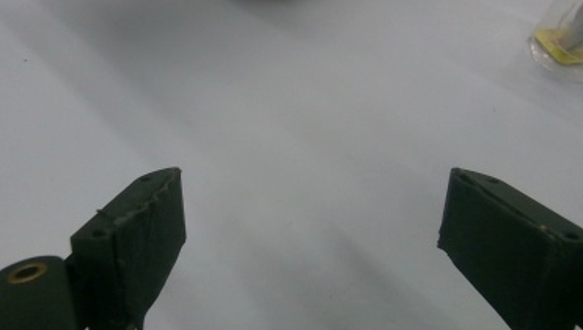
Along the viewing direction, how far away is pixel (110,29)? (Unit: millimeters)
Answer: 192 millimetres.
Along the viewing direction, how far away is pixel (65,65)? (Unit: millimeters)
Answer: 174 millimetres.
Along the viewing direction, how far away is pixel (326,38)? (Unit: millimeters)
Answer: 200 millimetres.
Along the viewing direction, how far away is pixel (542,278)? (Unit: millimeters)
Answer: 65 millimetres.
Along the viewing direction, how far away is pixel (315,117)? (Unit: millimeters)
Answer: 168 millimetres.
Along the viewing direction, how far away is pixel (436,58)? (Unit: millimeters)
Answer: 198 millimetres.
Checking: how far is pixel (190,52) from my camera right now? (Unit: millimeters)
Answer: 185 millimetres.
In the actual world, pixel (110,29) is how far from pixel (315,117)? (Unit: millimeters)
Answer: 131 millimetres.
